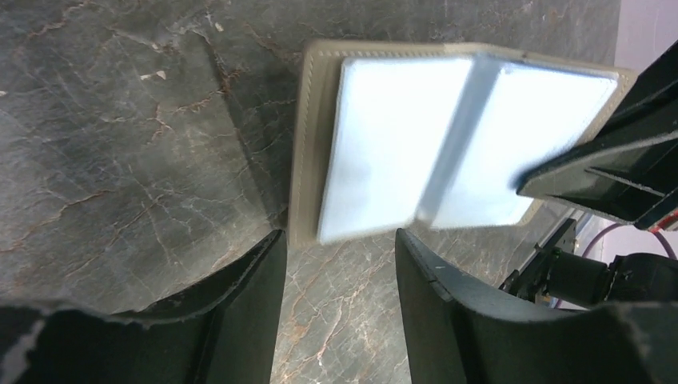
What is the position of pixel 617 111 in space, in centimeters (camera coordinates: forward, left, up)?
(18.3, -14.6, 4.3)

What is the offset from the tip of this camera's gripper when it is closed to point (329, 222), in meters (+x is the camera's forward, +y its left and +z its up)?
(0.017, 0.006, 0.004)

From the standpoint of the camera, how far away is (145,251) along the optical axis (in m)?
0.140

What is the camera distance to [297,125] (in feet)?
0.439

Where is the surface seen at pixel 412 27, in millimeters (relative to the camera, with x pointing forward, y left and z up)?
(218, -43, 105)

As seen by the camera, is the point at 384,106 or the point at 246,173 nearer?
the point at 384,106

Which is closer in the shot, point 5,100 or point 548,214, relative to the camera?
point 5,100

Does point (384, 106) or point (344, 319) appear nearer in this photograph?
point (384, 106)

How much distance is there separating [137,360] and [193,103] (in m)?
0.116

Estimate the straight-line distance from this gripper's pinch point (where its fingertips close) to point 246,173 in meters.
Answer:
0.054

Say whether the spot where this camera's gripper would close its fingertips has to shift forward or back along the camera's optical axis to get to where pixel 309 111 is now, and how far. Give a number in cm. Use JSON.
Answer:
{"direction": "back", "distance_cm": 2.0}

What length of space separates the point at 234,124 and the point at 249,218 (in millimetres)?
45

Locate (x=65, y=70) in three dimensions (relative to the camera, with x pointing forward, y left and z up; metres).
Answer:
(0.113, 0.093, 0.040)

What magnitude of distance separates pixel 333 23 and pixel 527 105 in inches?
4.07

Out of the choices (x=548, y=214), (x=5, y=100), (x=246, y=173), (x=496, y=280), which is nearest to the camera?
(x=5, y=100)

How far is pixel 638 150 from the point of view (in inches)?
7.05

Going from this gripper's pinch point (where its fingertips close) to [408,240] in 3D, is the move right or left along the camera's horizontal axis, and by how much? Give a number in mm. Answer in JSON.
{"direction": "right", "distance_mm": 25}

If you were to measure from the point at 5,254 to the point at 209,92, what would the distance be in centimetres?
8.9

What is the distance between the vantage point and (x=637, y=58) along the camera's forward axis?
0.536 meters

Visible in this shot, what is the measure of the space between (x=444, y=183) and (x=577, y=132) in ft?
0.238

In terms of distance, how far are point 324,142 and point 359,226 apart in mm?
54

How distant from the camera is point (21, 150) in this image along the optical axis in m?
0.110

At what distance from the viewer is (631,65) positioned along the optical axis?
54.5 centimetres

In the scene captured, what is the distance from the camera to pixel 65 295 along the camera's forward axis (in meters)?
0.125

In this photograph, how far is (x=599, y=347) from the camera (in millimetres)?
32

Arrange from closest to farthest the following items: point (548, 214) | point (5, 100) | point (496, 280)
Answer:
1. point (5, 100)
2. point (496, 280)
3. point (548, 214)

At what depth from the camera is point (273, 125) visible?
0.548 feet
